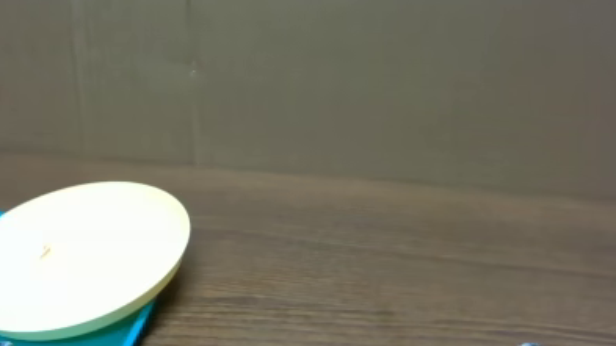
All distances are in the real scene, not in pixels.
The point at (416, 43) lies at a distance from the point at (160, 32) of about 28.6 centimeters.
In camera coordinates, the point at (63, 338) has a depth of 33.7 centimeters.
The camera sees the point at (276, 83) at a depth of 58.8 centimeters.
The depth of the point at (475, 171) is 60.8 centimeters.
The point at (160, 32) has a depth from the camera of 57.6 centimeters.
